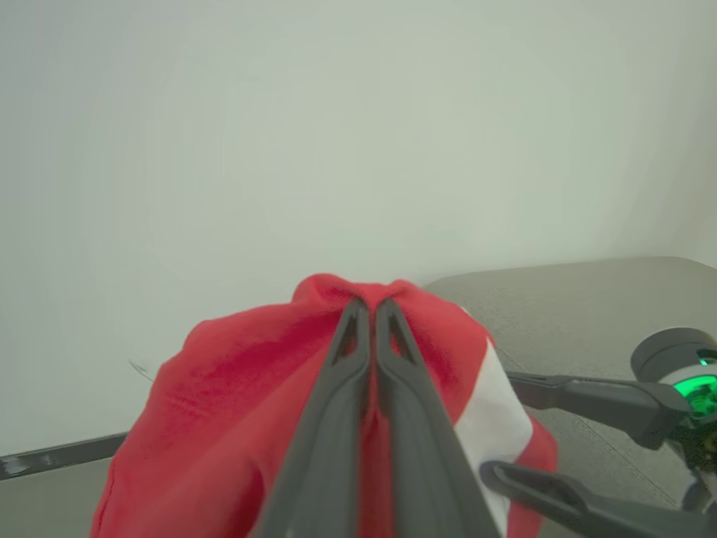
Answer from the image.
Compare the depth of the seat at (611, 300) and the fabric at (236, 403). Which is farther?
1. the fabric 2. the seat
2.
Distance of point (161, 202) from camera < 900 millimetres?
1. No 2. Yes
2.
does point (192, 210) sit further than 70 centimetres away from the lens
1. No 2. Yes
1.
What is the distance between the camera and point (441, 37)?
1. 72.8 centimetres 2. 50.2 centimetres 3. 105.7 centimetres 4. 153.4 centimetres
2.
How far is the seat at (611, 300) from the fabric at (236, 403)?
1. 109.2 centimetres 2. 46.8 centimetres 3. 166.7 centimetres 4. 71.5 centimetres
4.
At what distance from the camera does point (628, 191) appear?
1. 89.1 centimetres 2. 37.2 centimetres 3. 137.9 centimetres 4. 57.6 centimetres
1.
